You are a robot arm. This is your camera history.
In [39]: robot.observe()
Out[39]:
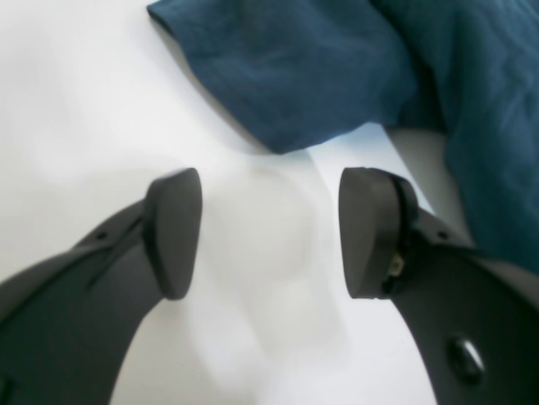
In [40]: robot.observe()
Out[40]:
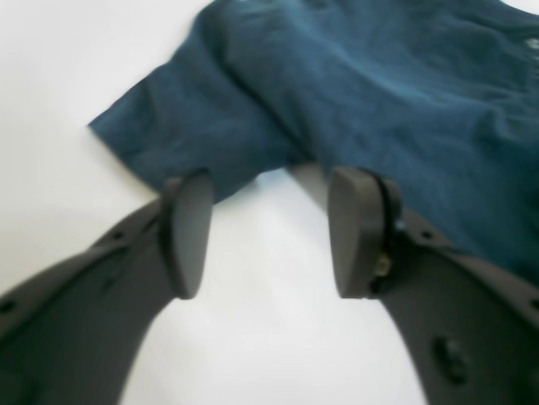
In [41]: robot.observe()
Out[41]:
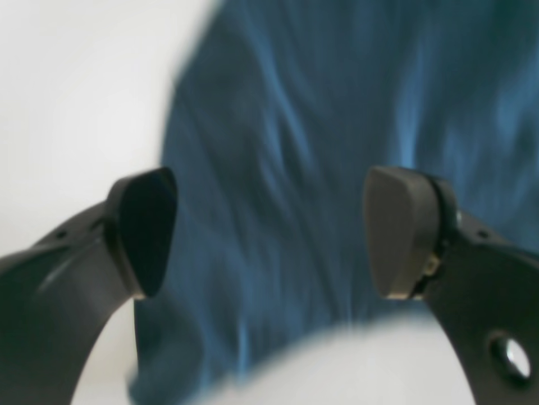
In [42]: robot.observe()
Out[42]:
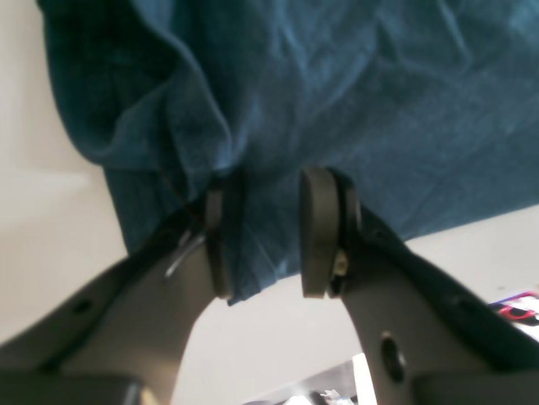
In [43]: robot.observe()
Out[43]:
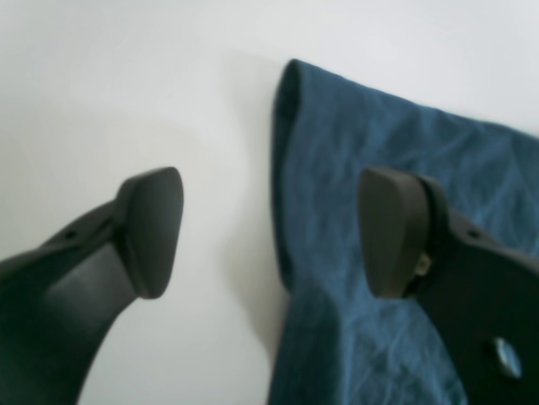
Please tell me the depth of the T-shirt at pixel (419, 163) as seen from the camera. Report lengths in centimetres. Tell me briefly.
The T-shirt at pixel (419, 163) sits 17.7 centimetres from the camera.
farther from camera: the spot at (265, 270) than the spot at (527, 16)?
no
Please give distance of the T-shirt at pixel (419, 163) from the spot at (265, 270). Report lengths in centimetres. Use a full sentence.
The distance of the T-shirt at pixel (419, 163) from the spot at (265, 270) is about 10.9 centimetres.
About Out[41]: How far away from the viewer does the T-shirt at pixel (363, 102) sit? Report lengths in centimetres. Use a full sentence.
The T-shirt at pixel (363, 102) lies at roughly 22.4 centimetres from the camera.
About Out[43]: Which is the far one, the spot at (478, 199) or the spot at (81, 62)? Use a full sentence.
Of the spot at (478, 199) and the spot at (81, 62), the camera is farther from the spot at (478, 199).
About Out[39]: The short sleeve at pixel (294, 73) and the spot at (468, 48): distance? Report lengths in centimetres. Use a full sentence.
The short sleeve at pixel (294, 73) and the spot at (468, 48) sit about 6.5 centimetres from each other.
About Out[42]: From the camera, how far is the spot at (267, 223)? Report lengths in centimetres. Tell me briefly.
The depth of the spot at (267, 223) is 11.3 centimetres.
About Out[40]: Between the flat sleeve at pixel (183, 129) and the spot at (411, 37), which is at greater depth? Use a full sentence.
Given the flat sleeve at pixel (183, 129) and the spot at (411, 37), the farther one from the lens is the spot at (411, 37).
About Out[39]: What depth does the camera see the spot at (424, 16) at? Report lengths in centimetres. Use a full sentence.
From the lens, the spot at (424, 16) is about 11.6 centimetres away.
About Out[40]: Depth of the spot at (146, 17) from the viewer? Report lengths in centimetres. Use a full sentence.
The camera sees the spot at (146, 17) at a depth of 22.3 centimetres.
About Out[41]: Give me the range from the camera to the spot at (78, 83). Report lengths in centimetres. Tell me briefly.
The scene depth at the spot at (78, 83) is 23.8 centimetres.
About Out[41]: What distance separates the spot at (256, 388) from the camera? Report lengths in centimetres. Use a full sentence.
The spot at (256, 388) appears at a camera distance of 20.2 centimetres.
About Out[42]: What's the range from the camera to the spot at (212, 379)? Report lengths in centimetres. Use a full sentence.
Along the camera's viewing axis, the spot at (212, 379) is 14.0 centimetres out.
